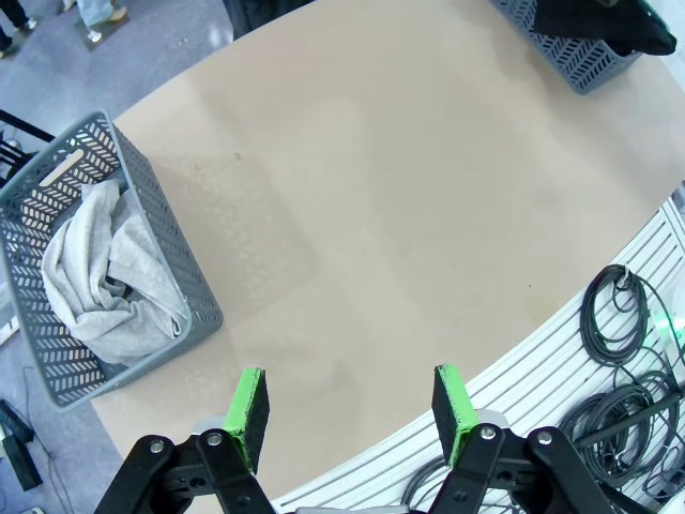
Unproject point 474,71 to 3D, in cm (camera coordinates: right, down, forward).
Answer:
(19.9, -28.2, 50.8)

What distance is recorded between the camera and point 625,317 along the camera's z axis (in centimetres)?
58.5

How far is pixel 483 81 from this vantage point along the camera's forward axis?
0.51 meters

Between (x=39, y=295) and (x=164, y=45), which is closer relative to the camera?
(x=39, y=295)

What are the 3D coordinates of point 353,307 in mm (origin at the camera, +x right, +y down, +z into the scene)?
(15, 58, 465)

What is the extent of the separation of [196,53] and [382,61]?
1.41 metres

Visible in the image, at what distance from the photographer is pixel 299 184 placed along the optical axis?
48.8cm

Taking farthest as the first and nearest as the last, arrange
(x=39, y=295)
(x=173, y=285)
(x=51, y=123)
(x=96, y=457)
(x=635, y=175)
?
(x=51, y=123) > (x=96, y=457) > (x=635, y=175) > (x=39, y=295) > (x=173, y=285)

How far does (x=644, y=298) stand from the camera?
579mm

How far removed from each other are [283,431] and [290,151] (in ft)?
1.18

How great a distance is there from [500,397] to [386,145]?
43.8 centimetres

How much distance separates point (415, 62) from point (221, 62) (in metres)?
0.29

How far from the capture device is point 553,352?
585mm

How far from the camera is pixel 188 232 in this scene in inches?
19.02

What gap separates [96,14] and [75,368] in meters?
1.97

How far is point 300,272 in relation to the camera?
472mm

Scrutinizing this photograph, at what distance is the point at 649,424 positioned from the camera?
0.53m

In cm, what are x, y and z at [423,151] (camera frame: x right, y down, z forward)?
(10.8, -14.3, 49.1)

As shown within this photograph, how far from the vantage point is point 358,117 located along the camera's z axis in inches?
19.67

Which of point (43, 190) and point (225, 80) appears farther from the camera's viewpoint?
point (225, 80)

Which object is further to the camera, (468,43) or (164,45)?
(164,45)

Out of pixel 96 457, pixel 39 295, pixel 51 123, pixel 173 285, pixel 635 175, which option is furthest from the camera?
pixel 51 123

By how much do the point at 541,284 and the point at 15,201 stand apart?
72.9 centimetres
